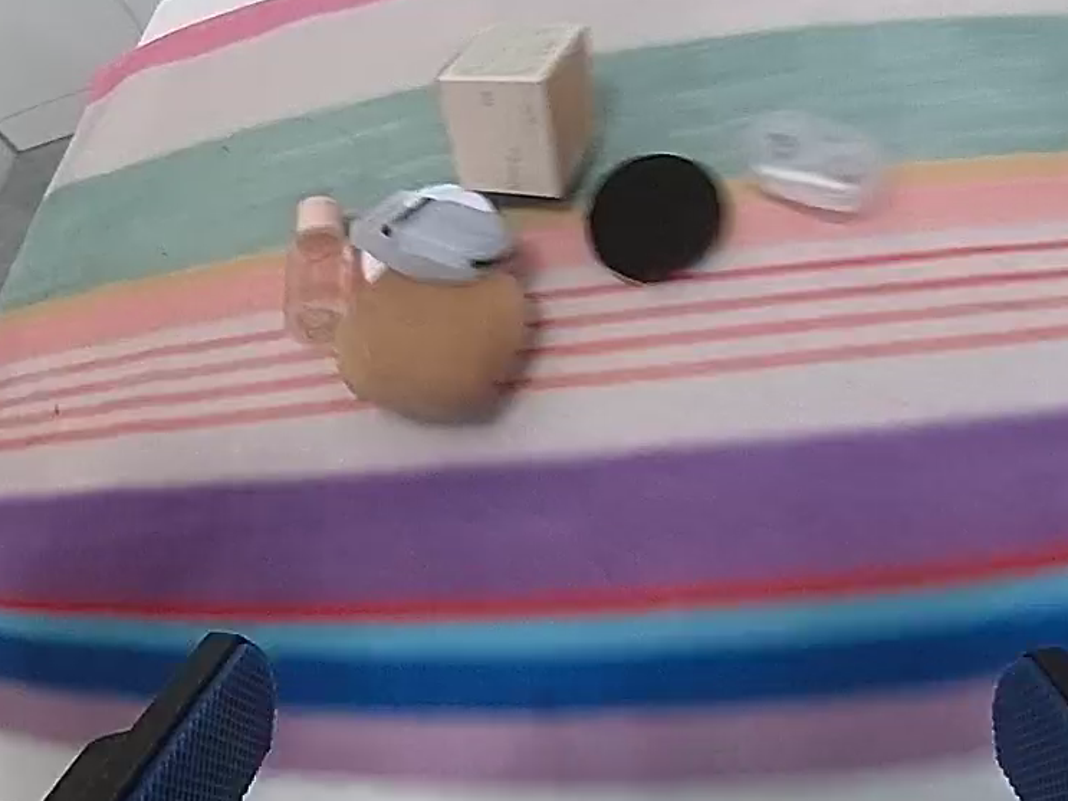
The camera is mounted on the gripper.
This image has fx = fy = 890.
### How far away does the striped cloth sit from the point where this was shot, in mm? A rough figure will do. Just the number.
290

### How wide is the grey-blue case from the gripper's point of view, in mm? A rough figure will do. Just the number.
55

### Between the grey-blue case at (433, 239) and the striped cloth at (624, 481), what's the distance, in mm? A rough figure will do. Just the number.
106

